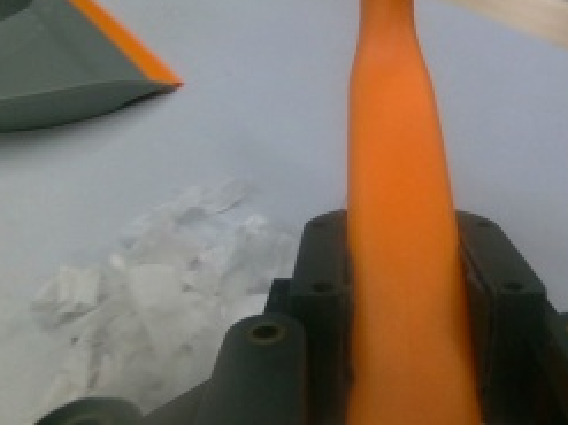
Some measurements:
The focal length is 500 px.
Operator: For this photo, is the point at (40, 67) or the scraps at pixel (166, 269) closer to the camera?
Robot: The scraps at pixel (166, 269), by the look of it.
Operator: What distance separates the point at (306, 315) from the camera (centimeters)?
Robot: 7.6 centimeters from the camera.
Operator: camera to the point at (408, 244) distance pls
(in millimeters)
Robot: Around 89 millimeters.
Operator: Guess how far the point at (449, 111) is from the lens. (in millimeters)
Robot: Around 266 millimeters.
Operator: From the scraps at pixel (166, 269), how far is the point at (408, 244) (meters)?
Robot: Roughly 0.150 meters in a straight line.
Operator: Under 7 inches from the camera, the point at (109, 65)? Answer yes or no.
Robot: no
